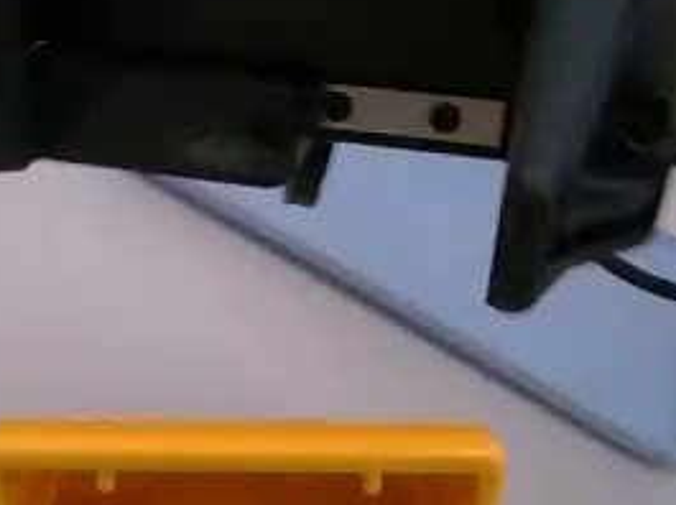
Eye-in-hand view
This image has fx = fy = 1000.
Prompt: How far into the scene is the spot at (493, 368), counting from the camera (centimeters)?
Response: 54.1 cm

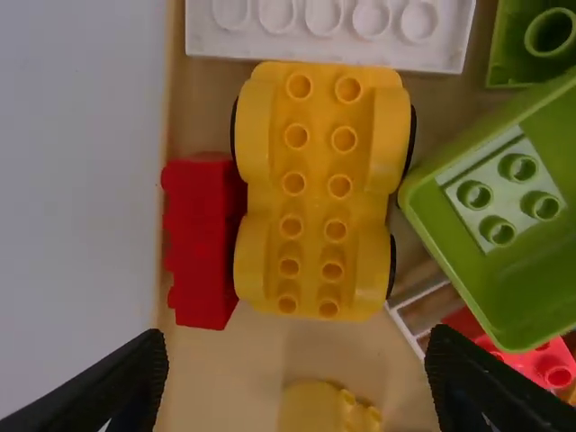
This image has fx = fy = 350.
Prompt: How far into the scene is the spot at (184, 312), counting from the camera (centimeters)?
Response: 13.7 cm

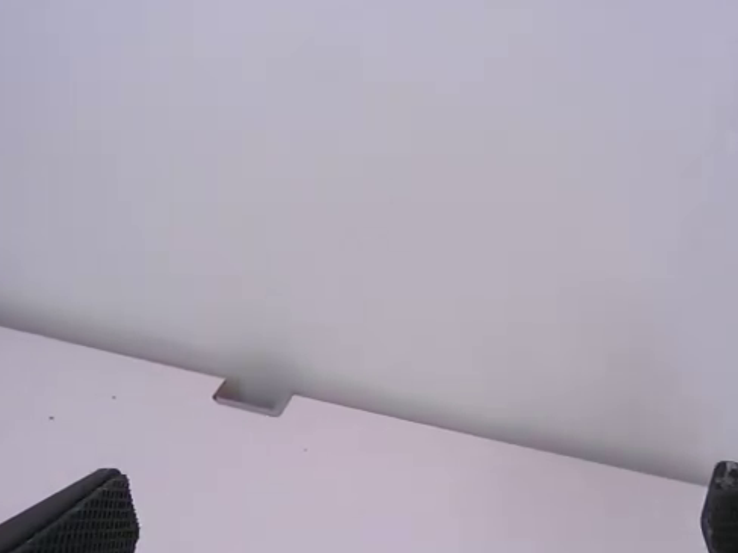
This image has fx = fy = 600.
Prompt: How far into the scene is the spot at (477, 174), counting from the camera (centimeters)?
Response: 42.1 cm

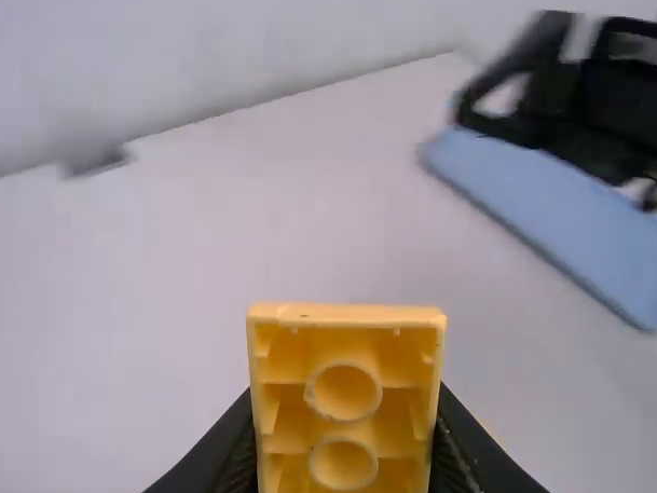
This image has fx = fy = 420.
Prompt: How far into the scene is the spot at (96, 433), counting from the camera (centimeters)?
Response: 27.3 cm

